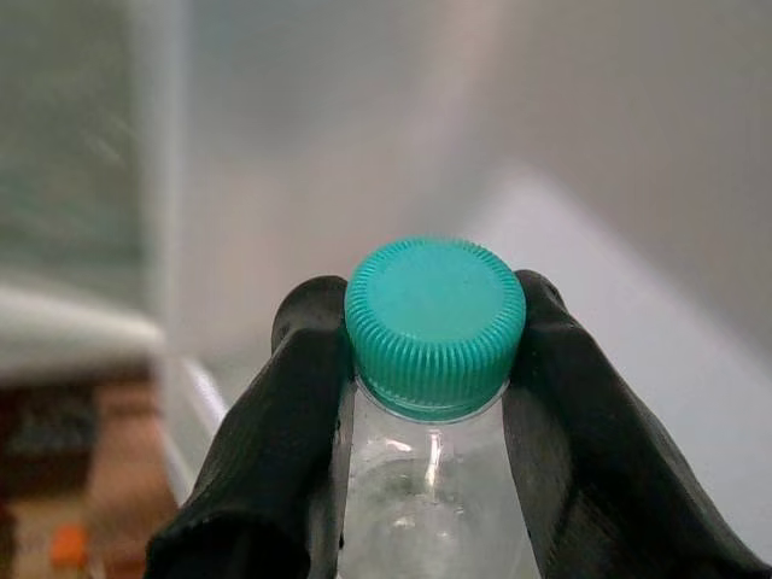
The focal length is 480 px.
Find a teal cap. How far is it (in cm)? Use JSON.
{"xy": [437, 322], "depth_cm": 7.5}
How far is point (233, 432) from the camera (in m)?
0.06
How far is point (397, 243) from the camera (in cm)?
8.9
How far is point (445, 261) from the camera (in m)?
0.09
